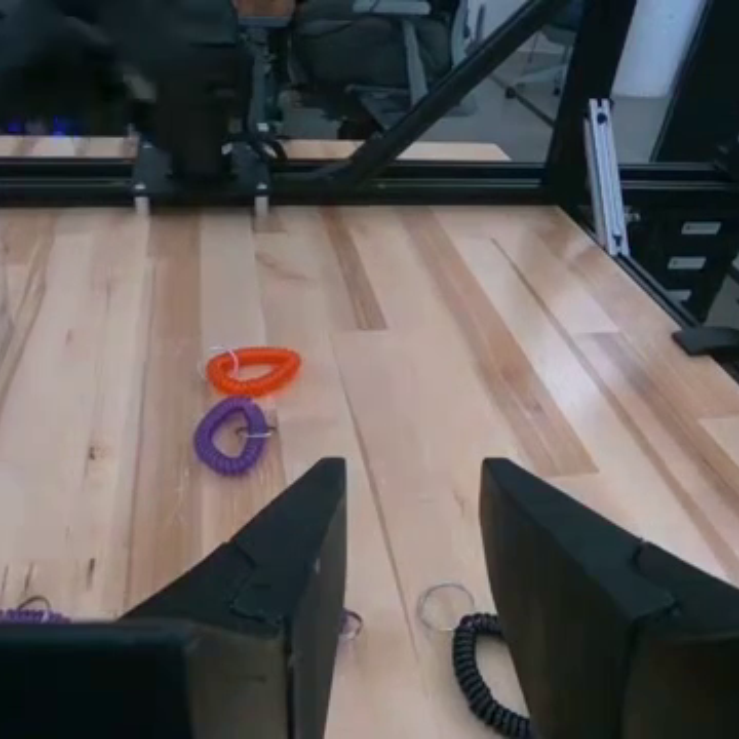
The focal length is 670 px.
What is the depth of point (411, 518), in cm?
34.7
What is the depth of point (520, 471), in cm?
10.0
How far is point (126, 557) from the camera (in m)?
0.314
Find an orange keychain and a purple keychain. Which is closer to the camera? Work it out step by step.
Orange keychain: at (259, 356), depth ≈ 43.7 cm
Purple keychain: at (226, 464), depth ≈ 36.0 cm
Depths: 36.0 < 43.7
Answer: purple keychain
